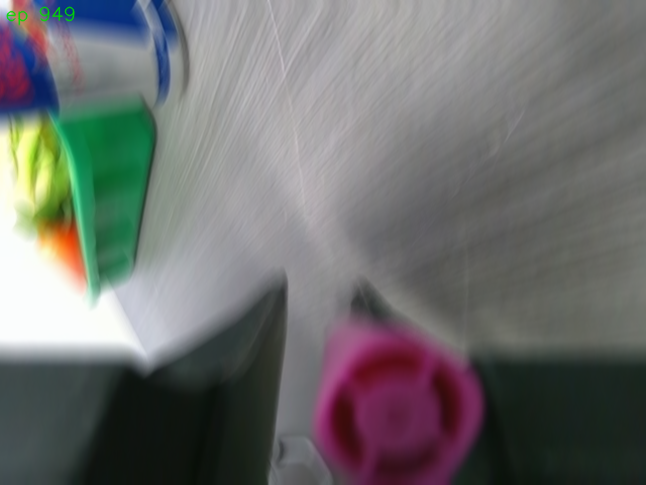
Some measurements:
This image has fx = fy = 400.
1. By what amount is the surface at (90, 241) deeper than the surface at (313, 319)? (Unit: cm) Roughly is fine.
That's about 14 cm.
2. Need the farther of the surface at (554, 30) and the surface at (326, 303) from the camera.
My answer is the surface at (326, 303).
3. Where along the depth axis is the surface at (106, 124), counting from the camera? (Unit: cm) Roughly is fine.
It's about 26 cm away.
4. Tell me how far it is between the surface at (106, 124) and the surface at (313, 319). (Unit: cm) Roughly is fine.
Close to 19 cm.
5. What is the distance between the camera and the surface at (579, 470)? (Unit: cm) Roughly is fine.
Maybe 3 cm.
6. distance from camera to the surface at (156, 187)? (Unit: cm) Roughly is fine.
I'd say 34 cm.
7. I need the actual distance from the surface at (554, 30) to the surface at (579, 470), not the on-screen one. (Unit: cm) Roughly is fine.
Roughly 9 cm.
